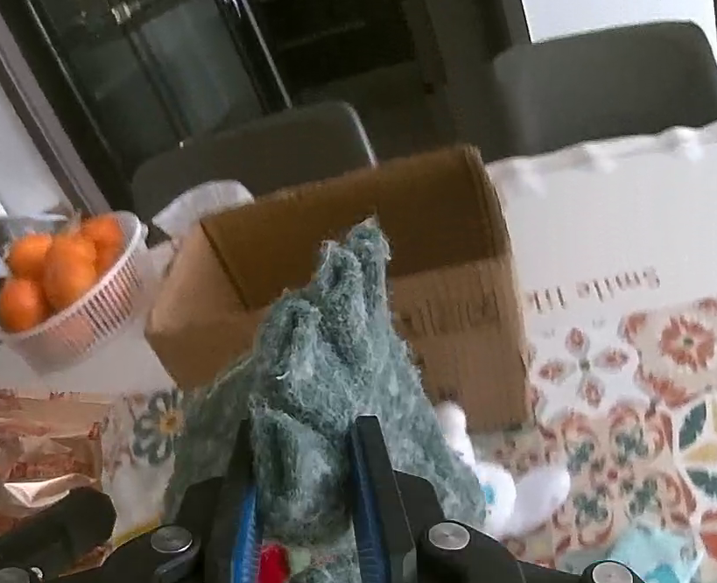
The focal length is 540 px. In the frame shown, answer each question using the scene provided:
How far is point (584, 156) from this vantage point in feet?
1.999

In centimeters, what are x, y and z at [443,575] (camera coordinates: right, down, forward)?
(1.4, 4.3, 7.3)

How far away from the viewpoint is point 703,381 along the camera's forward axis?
0.343 metres

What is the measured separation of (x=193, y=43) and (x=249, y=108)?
0.903 ft

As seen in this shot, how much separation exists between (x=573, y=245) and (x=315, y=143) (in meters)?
0.363

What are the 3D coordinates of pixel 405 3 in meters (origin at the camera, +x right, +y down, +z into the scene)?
(0.162, -0.879, 1.488)

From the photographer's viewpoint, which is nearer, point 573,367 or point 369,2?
point 573,367

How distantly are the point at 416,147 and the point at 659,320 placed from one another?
76.87 inches

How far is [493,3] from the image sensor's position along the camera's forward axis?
4.380 ft

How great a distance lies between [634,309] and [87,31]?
5.600ft

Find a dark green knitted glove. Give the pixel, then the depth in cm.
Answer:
[332, 392], 11.4 cm

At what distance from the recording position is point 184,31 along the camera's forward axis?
1432mm

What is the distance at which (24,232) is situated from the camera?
1.625 metres

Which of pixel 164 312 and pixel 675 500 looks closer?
pixel 675 500

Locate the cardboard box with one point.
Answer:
(460, 319)

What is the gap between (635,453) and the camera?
0.323 m

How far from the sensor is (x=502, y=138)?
2.245 feet

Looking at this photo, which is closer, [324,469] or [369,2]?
[324,469]

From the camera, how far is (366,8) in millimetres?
2911
